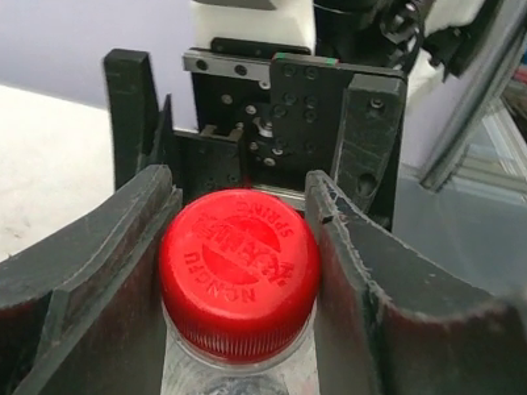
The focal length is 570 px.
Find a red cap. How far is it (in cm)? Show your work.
Position in the image: (239, 253)
Opposite edges: (239, 190), (239, 361)
Apparent size = 361 − 190 = 171 px
True size ≈ 3.1 cm
Depth = focal length × true size / apparent size = 570 × 3.1 / 171 = 10.3 cm
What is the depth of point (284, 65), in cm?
25.0
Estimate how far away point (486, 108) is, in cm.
83.2
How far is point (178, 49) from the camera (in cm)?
84.7
